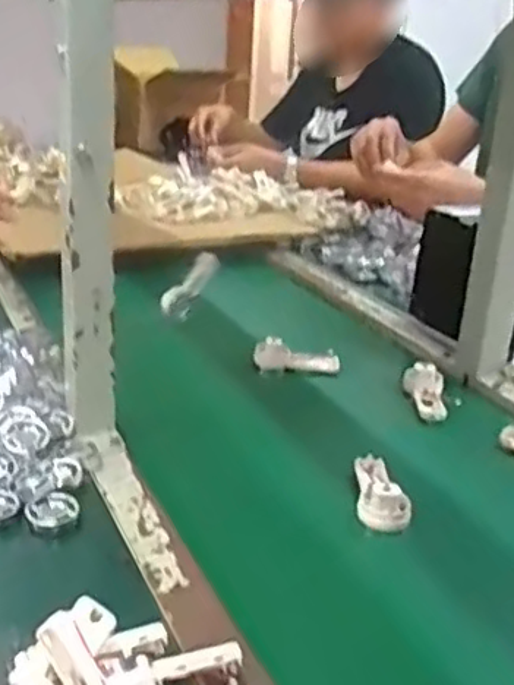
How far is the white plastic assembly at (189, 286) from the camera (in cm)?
102.7
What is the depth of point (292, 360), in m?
0.91
